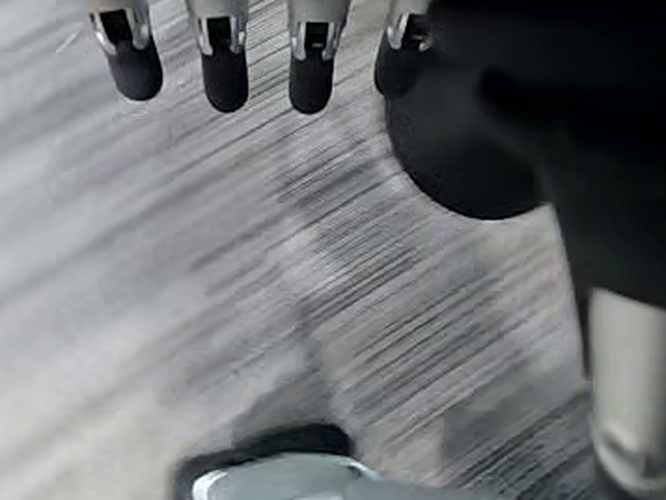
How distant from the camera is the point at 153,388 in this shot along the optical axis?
0.565 m

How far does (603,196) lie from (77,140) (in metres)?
0.571

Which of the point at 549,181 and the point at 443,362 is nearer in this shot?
the point at 549,181

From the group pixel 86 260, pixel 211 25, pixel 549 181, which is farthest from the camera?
pixel 86 260

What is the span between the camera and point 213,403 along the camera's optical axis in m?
0.576

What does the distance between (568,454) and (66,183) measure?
58.6 centimetres

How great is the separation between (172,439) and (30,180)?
0.940 feet

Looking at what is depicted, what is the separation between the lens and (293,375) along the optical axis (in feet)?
1.934

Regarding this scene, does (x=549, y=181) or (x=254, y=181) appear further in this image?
(x=254, y=181)

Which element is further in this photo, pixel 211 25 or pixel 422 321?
pixel 422 321

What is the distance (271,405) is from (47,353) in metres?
0.221

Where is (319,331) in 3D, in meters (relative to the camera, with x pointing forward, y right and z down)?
(0.594, -0.014, 0.082)

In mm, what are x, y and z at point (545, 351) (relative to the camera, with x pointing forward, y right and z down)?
(633, 224, 107)

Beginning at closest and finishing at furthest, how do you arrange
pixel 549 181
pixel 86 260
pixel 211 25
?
1. pixel 549 181
2. pixel 211 25
3. pixel 86 260

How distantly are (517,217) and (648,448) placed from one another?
572 mm

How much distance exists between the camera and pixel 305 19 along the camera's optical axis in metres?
0.151

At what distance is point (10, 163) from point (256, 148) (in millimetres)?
236

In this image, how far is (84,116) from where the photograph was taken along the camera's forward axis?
1.834 feet

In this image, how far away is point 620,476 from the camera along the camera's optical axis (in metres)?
0.086

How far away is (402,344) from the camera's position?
60.9 cm

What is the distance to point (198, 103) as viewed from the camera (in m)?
0.576

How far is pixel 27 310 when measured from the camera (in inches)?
21.51

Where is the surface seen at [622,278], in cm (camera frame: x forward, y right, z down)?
(7.5, 3.6, 0.4)
